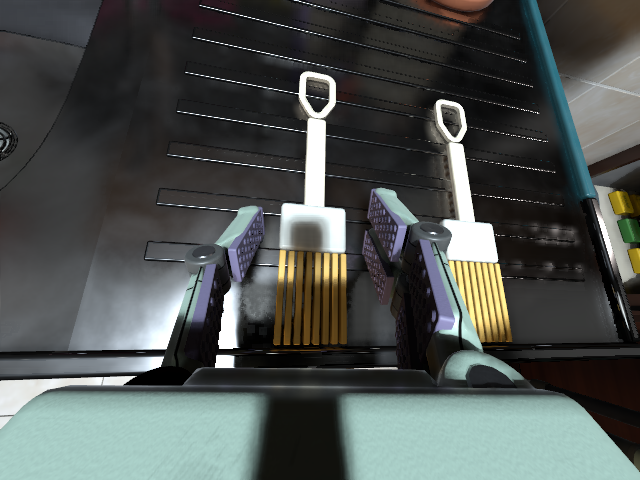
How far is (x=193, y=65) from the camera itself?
17.0 cm

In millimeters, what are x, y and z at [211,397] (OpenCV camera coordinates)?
(-16, 23, 34)

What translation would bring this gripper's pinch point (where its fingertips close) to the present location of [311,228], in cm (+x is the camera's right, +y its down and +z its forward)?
(-0.3, -0.4, 2.1)

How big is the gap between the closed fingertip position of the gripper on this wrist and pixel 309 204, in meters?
0.033

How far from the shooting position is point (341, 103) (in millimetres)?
190

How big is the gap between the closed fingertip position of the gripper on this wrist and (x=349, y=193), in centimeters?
5.8

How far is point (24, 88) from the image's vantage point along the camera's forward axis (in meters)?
0.289

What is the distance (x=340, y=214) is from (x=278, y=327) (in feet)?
0.265

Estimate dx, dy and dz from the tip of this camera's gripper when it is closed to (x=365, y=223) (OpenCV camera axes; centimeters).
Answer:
(3.5, -0.9, 3.7)

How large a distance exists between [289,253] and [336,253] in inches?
1.19

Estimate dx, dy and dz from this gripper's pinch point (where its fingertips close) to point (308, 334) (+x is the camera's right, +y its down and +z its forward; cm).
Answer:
(-0.4, 5.8, 0.5)

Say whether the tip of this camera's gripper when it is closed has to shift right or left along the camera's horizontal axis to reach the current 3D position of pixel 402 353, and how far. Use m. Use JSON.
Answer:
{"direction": "right", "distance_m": 0.032}

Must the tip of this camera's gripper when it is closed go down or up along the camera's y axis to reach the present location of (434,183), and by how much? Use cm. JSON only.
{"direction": "up", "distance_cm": 4.2}

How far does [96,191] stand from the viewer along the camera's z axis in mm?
138

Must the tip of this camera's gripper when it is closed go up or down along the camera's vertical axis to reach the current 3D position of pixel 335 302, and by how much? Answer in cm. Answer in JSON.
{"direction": "down", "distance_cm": 4.2}

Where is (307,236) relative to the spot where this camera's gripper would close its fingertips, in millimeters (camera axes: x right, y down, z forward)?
(-5, 1, 19)

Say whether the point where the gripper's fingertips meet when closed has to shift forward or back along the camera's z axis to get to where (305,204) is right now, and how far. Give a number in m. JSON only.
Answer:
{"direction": "forward", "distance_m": 0.026}

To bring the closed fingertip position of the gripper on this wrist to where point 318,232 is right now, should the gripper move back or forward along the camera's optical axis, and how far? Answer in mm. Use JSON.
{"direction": "forward", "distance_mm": 21}

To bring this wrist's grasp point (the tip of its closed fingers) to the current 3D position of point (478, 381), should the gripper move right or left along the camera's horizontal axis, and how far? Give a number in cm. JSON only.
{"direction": "right", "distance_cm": 2.9}

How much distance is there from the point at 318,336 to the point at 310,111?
0.519 ft
